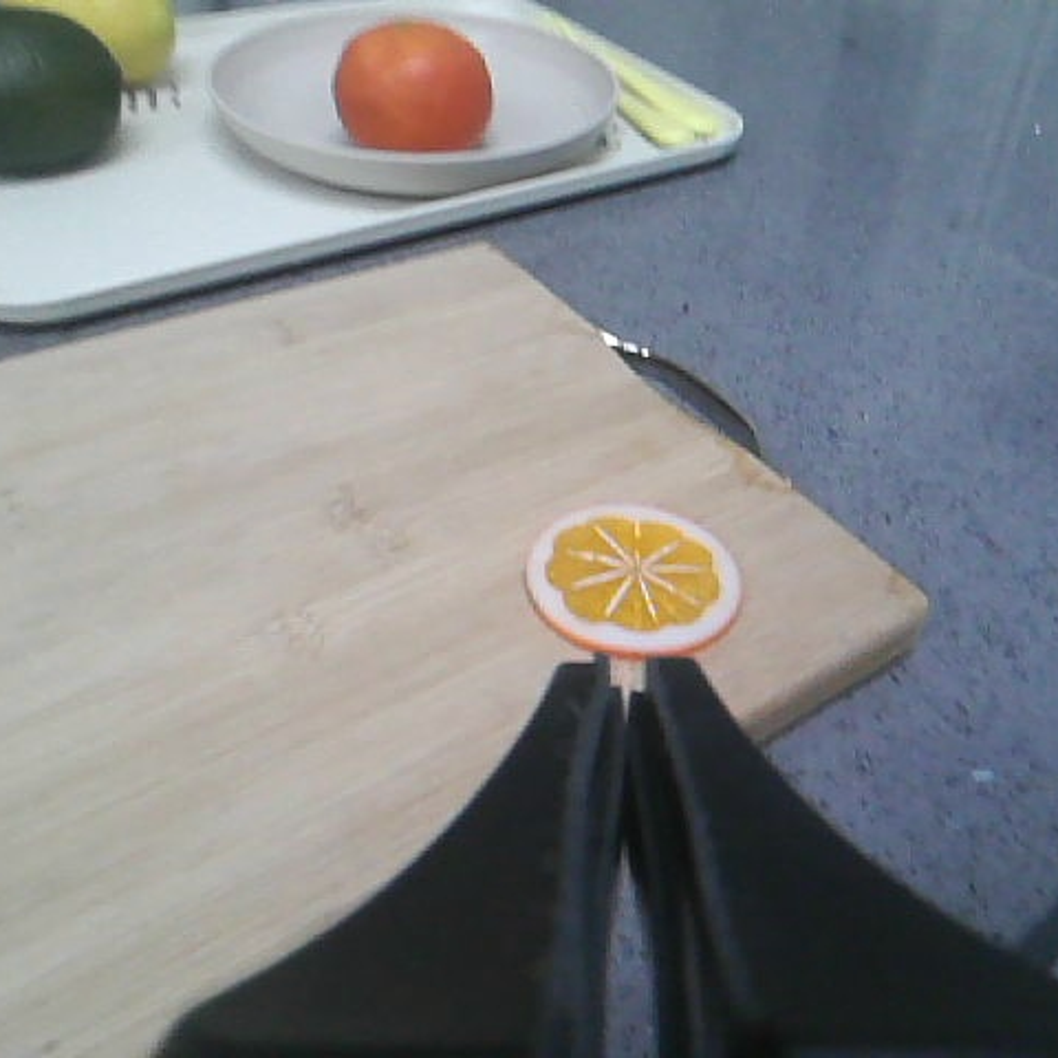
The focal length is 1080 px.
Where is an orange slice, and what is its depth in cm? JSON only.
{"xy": [627, 578], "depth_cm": 29.0}
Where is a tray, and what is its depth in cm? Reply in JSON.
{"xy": [186, 210], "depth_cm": 47.3}
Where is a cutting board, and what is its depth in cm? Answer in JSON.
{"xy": [234, 644], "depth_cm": 27.0}
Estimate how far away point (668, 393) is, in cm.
38.5
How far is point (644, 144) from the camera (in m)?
0.566
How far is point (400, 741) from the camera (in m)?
0.251
